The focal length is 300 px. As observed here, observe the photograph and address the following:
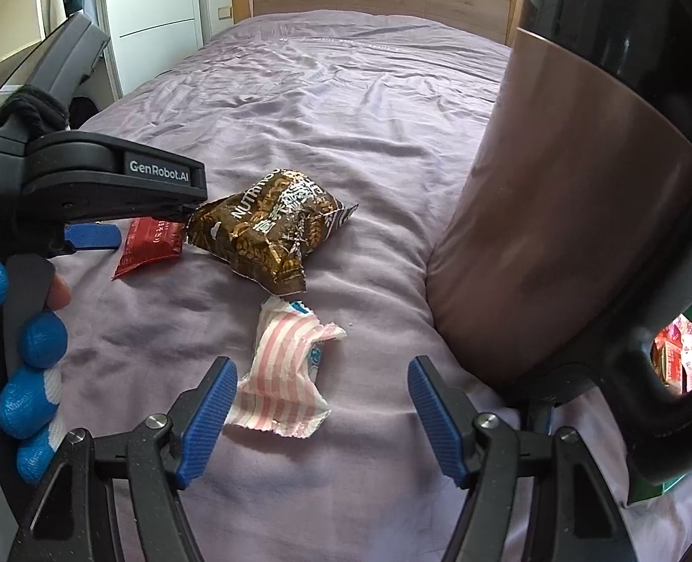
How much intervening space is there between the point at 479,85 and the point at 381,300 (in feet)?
2.31

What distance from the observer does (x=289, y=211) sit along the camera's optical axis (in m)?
0.16

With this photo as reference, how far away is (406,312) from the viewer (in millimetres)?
167

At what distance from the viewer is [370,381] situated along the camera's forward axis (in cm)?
13.9

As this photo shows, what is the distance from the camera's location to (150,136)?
12.20 inches

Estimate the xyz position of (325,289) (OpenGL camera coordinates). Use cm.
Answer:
(-1.1, -0.5, -16.7)

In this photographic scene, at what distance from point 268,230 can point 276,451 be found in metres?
0.11

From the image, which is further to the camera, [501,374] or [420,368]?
[501,374]

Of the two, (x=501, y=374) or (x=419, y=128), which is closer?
(x=501, y=374)

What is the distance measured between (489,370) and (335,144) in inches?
8.94

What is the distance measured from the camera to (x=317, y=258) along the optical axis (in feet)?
0.60

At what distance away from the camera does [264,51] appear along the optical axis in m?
0.66

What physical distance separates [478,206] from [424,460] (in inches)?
4.71

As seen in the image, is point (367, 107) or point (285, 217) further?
point (367, 107)

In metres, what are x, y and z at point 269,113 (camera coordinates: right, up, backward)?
(-0.088, 0.202, -0.315)

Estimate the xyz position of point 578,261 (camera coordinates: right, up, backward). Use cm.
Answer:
(8.5, 0.7, -8.6)

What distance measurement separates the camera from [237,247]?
15.6cm

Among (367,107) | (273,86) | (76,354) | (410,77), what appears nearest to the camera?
(76,354)

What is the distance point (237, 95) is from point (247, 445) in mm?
466

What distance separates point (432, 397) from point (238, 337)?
101 millimetres

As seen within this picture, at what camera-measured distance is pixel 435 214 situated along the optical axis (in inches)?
8.88

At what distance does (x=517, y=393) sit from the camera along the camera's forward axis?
5.30 inches

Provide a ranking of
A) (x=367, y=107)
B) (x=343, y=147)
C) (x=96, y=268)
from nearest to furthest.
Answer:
(x=96, y=268)
(x=343, y=147)
(x=367, y=107)
